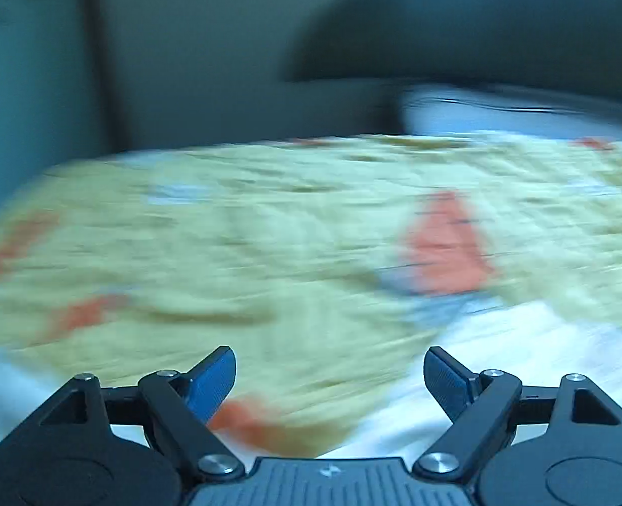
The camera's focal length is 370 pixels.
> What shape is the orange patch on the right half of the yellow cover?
It is roughly triangular, narrowing toward the top.
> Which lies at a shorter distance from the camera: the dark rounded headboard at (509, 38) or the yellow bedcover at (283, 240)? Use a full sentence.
Weighing the dark rounded headboard at (509, 38) against the yellow bedcover at (283, 240) for camera distance, the nearer is the yellow bedcover.
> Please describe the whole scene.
A rumpled yellow cover with orange and blue patches is spread out, with white fabric showing near the front. A large dark curved shape stands behind it in a dim room. The two black and blue fingers of a gripper are visible at the bottom of the view.
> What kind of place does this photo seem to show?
A dim bedroom with a bed
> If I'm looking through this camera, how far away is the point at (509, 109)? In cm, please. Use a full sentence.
The point at (509, 109) sits 85.7 cm from the camera.
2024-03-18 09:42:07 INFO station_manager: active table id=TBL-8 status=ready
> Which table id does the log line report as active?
The active table id is TBL-8.
